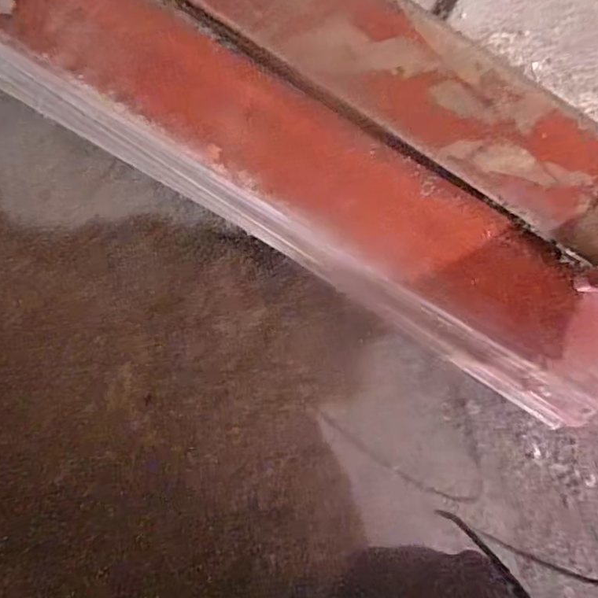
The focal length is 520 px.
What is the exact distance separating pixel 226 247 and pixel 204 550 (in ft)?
1.116

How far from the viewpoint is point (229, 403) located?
591 millimetres

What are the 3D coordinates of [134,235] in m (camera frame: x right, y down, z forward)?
(-0.202, -0.078, 0.605)

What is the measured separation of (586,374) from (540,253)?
0.412ft

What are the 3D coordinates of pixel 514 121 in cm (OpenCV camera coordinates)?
(20.1, -17.0, 50.8)

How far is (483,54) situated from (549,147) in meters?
0.111

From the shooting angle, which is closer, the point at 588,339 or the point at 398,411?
the point at 588,339

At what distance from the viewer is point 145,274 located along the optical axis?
600 mm

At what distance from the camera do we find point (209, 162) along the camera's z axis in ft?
1.592

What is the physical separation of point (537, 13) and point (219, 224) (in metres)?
0.452

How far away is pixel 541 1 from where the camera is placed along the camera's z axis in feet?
2.086

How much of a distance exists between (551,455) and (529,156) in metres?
0.356

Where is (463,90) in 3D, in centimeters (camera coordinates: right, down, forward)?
(15.3, -20.1, 50.4)

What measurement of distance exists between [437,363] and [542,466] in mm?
178

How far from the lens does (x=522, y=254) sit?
523 millimetres

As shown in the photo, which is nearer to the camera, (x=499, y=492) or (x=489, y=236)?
(x=489, y=236)

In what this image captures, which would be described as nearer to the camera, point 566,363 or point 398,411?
point 566,363

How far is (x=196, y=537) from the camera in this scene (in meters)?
0.566

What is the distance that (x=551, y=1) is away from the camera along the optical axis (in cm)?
63.8

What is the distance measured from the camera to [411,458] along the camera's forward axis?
0.595m

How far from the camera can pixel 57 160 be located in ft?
1.927
